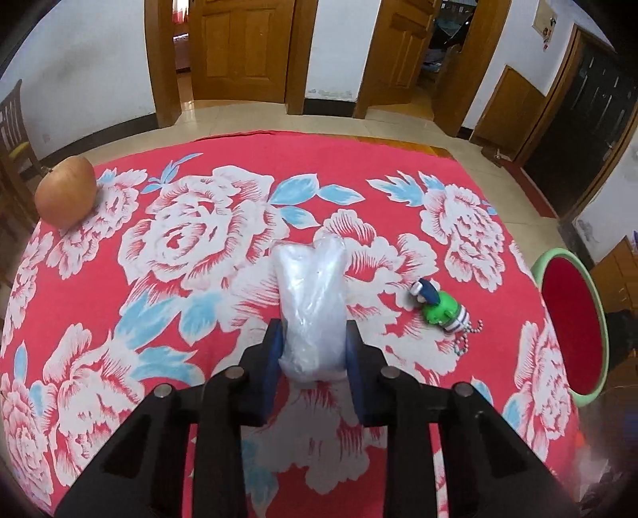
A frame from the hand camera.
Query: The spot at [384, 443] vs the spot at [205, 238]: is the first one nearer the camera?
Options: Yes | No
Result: Yes
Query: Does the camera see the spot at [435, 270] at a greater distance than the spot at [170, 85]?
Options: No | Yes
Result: No
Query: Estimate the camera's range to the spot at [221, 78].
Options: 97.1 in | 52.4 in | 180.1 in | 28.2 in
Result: 52.4 in
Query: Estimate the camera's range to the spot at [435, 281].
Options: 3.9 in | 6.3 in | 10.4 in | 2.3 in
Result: 6.3 in
